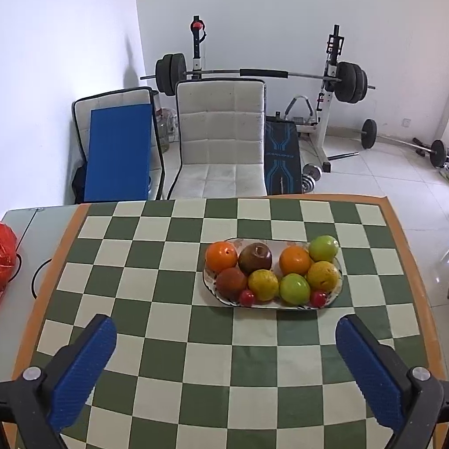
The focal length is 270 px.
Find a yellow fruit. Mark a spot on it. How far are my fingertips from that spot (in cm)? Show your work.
Where the fingertips would meet: at (224, 307), depth ~ 13.1 cm
Yellow fruit: at (323, 275), depth ~ 46.0 cm
Ahead = object depth - fingertip depth = 46.0 - 13.1 = 32.9 cm
Right of the fingertips ~ 17.9 cm
Down from the fingertips ~ 3.3 cm
Straight-line distance = sqrt(ahead**2 + right**2 + down**2) = sqrt(32.9**2 + 17.9**2 + 3.3**2) = 37.6 cm
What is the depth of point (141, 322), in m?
0.476
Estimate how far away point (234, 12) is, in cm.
153.0
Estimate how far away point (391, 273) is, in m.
0.526
